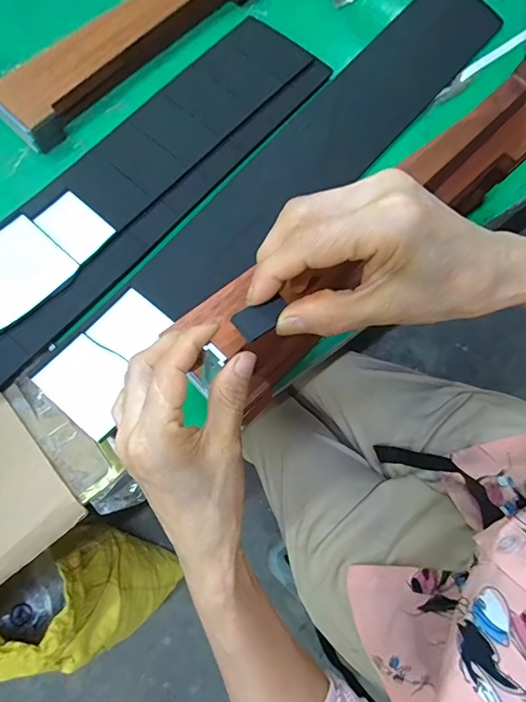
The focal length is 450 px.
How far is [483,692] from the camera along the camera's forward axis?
192 mm

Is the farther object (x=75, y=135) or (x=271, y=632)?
(x=75, y=135)

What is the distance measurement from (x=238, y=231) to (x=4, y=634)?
66.8cm

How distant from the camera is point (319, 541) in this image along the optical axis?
49.6 cm

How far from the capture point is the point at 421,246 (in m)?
0.191

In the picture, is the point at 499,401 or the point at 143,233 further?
the point at 499,401

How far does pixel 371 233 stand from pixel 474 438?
0.385m

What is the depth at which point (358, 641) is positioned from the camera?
44.6cm

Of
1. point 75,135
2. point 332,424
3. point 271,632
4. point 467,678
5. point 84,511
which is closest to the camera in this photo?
point 467,678

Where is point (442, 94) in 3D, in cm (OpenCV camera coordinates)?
(19.6, -28.1, 52.5)

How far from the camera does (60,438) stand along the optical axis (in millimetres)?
391

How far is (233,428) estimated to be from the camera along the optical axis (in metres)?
0.223

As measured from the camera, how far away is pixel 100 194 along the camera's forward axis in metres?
0.453

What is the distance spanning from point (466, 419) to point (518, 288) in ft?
1.117

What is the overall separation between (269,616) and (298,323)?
6.84 inches

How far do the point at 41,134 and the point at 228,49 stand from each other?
0.227m

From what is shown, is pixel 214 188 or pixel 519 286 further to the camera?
pixel 214 188

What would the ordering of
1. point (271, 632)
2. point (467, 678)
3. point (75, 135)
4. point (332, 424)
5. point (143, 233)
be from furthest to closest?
point (332, 424) → point (75, 135) → point (143, 233) → point (271, 632) → point (467, 678)

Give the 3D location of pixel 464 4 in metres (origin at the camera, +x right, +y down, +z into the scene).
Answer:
(0.228, -0.392, 0.551)

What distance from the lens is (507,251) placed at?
0.688 feet

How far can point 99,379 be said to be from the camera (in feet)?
1.314

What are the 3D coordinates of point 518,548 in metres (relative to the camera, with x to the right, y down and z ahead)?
(0.125, 0.097, 0.223)

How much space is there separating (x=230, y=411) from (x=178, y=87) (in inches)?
16.64
